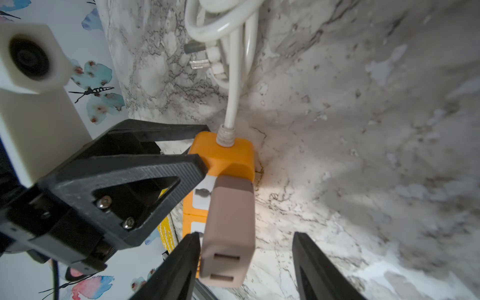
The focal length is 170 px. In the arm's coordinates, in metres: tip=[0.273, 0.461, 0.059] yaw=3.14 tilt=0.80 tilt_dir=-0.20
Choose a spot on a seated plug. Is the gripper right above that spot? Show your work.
Seated plug: pixel (229, 220)
Where the gripper would land: (242, 244)
Gap right in the picture ≈ -0.002 m
Gap up in the picture ≈ 0.018 m
Picture right, in the arm's axes = (cos(yaw), sin(yaw)) = (cos(3.14), sin(3.14)) = (-1.000, 0.002)
Picture up, in the arm's axes = (-sin(yaw), cos(yaw)) = (-0.002, -1.000)
Move = gap right × picture right + gap up × picture up = -0.002 × (-1.000, 0.002) + 0.018 × (-0.002, -1.000) = (0.002, -0.018) m
Goal = tip + move = (0.273, 0.461) + (0.002, -0.018) = (0.275, 0.443) m
Length of the move = √(0.002² + (-0.018)²) = 0.018 m
Lined up (within 0.02 m)? 0.018 < 0.02, so yes
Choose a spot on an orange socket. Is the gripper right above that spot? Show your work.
Orange socket: pixel (223, 156)
Where the gripper would land: (242, 244)
Gap right in the picture ≈ -0.030 m
Gap up in the picture ≈ 0.039 m
Picture right, in the arm's axes = (cos(yaw), sin(yaw)) = (cos(3.14), sin(3.14)) = (-1.000, 0.002)
Picture up, in the arm's axes = (-sin(yaw), cos(yaw)) = (-0.002, -1.000)
Move = gap right × picture right + gap up × picture up = -0.030 × (-1.000, 0.002) + 0.039 × (-0.002, -1.000) = (0.030, -0.039) m
Goal = tip + move = (0.273, 0.461) + (0.030, -0.039) = (0.303, 0.422) m
Length of the move = √(0.030² + (-0.039)²) = 0.049 m
Lined up (within 0.02 m)? 0.049 ≥ 0.02, so no
